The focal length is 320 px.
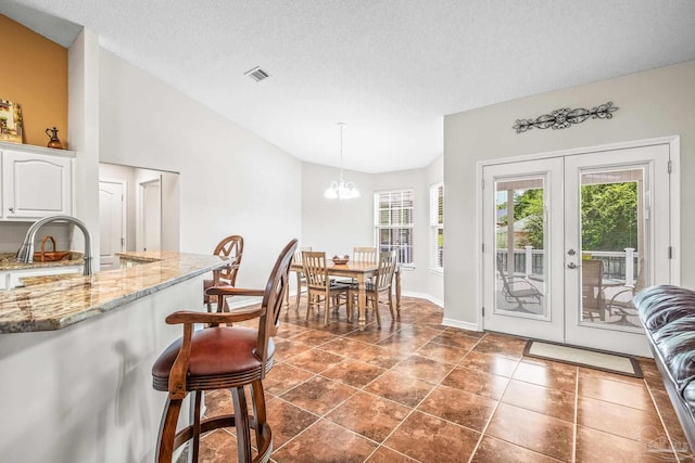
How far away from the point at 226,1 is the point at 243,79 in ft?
3.81

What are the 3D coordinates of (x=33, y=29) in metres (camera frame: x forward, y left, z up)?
(3.03, 2.96, 1.90)

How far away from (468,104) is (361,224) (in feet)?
11.6

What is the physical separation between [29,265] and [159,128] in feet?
6.85

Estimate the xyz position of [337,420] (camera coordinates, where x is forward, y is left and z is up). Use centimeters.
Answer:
(207, 7, -122)

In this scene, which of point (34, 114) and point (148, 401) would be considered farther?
point (34, 114)

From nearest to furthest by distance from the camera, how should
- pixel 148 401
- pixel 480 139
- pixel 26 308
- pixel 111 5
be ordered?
pixel 26 308 → pixel 148 401 → pixel 111 5 → pixel 480 139

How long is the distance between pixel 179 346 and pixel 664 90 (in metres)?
4.25

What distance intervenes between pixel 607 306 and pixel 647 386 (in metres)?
0.86

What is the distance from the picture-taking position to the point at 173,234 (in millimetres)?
4355

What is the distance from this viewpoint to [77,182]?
3.13m

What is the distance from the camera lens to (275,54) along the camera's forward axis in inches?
120

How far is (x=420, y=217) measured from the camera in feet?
20.1

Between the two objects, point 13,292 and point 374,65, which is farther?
point 374,65

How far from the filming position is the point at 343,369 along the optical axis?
2.84 meters

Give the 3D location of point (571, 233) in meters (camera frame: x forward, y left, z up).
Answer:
(3.31, -2.31, -0.02)

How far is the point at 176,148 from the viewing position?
4.20 meters

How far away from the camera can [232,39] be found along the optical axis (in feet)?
9.57

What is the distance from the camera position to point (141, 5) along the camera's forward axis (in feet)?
8.73

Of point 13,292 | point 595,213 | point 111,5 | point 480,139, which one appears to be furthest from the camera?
point 480,139

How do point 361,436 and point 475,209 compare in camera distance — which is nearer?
point 361,436

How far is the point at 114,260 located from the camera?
4891 mm

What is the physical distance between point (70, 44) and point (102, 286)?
11.5 ft
